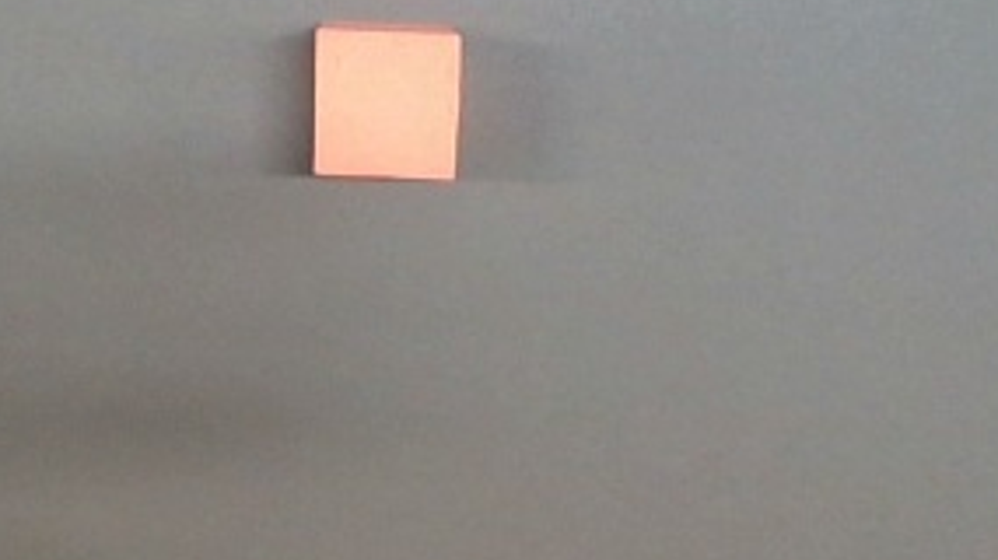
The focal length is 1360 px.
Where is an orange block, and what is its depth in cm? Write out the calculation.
Position in the image: (390, 78)
Endpoints: (385, 175), (389, 24)
Span in pixels = sqrt((389 - 385)^2 + (175 - 24)^2) = 151 px
Physical span ≈ 6.3 cm
Distance from the camera = focal length * physical span / span in pixels = 1360 * 6.3 / 151 = 56.7 cm
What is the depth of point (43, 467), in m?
0.683
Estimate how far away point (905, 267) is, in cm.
63.9
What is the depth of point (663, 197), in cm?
63.2
